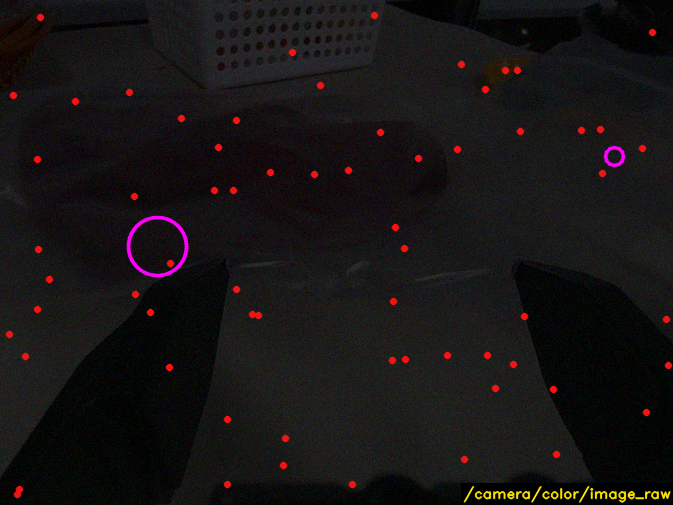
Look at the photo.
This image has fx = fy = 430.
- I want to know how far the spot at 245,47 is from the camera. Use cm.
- Roughly 41.8 centimeters.
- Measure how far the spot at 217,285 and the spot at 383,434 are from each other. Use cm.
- Roughly 11.3 centimeters.
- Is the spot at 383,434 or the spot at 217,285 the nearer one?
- The spot at 217,285.
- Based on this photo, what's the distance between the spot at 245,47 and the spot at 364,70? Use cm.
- Roughly 15.8 centimeters.
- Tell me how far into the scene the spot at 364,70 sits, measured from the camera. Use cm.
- Roughly 51.5 centimeters.
